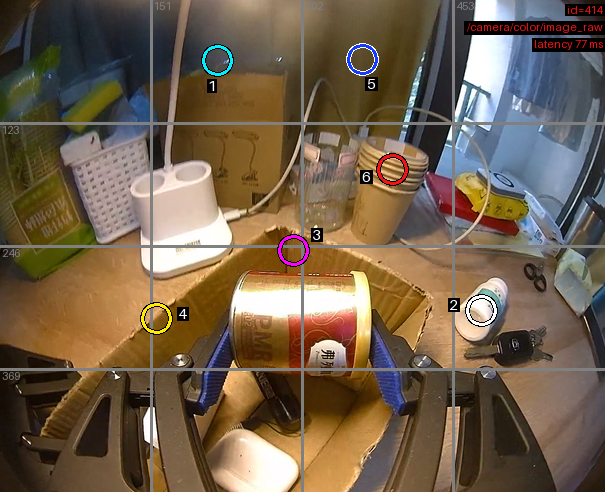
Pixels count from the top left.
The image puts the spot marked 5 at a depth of 0.26 m.
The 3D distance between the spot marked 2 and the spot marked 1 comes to 0.41 m.
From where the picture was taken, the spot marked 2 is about 0.17 m away.
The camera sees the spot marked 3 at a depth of 0.19 m.
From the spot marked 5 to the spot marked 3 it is 0.29 m.
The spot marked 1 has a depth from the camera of 0.23 m.
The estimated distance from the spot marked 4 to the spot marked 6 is 0.22 m.
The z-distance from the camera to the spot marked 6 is 0.20 m.
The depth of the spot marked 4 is 0.11 m.
